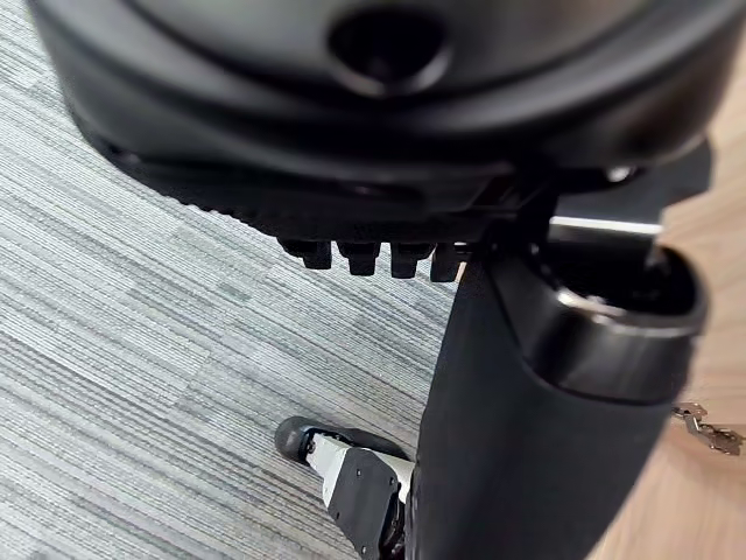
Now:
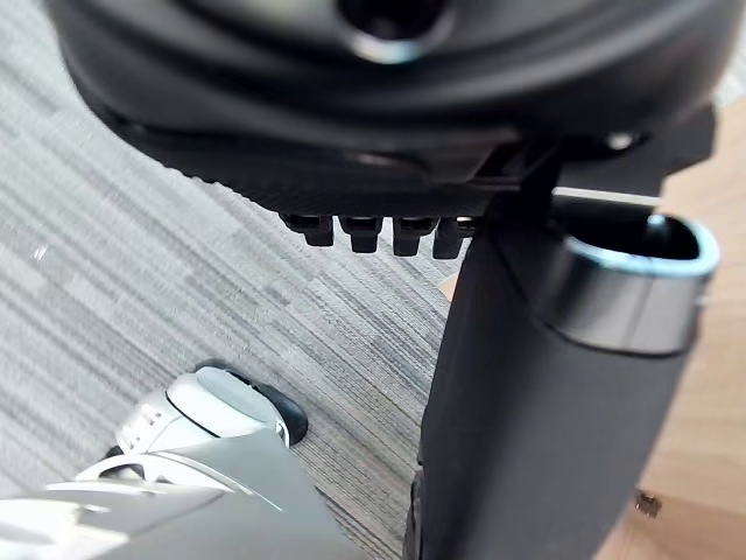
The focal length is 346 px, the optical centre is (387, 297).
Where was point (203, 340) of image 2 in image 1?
[158, 356]
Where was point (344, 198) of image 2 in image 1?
on the gripper
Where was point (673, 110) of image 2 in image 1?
on the gripper
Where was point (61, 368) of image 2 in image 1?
[10, 414]
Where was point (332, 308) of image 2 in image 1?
[301, 294]
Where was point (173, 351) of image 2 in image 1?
[126, 375]
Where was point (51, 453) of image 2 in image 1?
[17, 507]
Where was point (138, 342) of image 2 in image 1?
[86, 371]
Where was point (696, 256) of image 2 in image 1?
on the gripper
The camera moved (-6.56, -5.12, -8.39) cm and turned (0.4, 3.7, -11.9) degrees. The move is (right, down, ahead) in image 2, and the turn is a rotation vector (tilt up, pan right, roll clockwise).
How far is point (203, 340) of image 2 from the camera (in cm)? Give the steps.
In image 1: (158, 356)
Lens distortion: small
With the camera's turn undone = (158, 356) rotated by (-0.4, -3.7, 11.9) degrees = (116, 308)
Disparity in x = 116 − 203 = -87 px
Pixels from centre = 116 − 387 = -271 px
Depth = (focal length × move right − pixels from centre × move ahead) / disparity = (346 × (-6.56) − (-271) × (-8.39)) / (-87) = (-2269.76 − 2273.69) / (-87) = -4543.45 / (-87) = 52.2 cm
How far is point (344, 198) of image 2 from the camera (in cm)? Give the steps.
In image 1: it moves with the camera, so can't triangulate
Depth ≈ 7.0 cm
